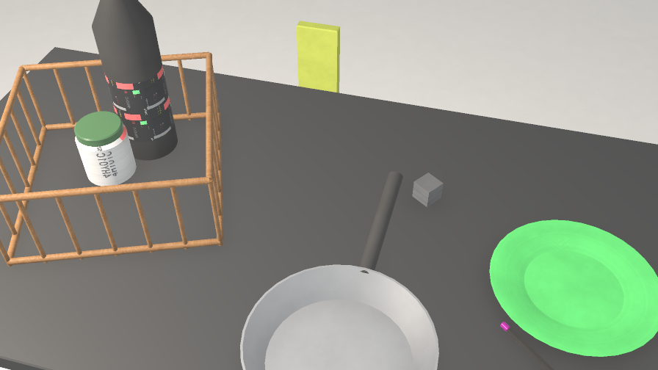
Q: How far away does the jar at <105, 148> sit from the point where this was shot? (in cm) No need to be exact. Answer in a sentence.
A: The z-distance from the camera to the jar at <105, 148> is 102 centimeters.
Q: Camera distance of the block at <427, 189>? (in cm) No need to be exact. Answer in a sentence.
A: Along the camera's viewing axis, the block at <427, 189> is 103 centimeters out.
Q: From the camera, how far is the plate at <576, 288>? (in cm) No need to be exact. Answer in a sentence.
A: The camera sees the plate at <576, 288> at a depth of 93 centimeters.
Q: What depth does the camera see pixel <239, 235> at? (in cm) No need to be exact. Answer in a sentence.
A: The z-distance from the camera to pixel <239, 235> is 100 centimeters.
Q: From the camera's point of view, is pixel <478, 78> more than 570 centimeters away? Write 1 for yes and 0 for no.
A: 0
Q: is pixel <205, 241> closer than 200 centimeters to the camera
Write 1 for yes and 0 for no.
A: 1
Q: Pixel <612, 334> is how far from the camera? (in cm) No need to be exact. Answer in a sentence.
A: In this image, the depth of pixel <612, 334> is roughly 87 centimeters.
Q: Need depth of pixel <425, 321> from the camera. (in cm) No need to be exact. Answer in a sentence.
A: The camera is separated from pixel <425, 321> by 85 centimeters.
